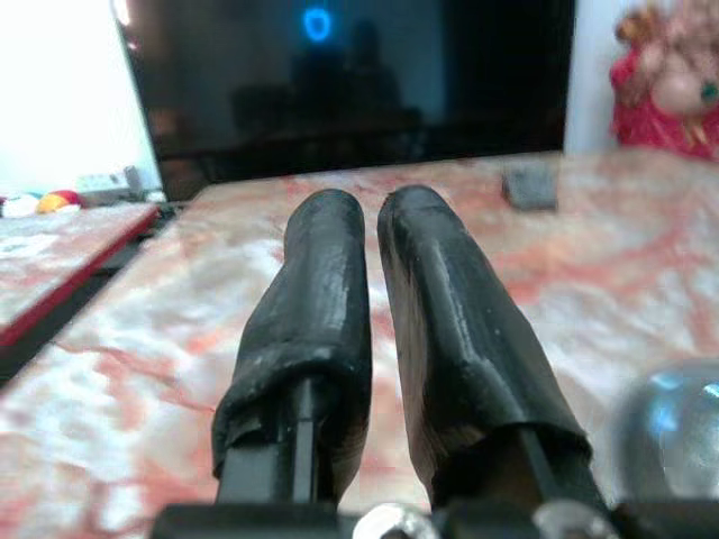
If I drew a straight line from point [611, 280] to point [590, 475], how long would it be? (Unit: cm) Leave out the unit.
40.8

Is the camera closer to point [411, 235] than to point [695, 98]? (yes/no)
Yes

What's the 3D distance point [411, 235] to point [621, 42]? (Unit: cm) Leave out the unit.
131.2

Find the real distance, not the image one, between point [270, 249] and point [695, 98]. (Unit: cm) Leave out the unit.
106.5

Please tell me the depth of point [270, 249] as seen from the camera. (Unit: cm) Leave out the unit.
56.2

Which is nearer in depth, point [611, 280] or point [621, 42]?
point [611, 280]

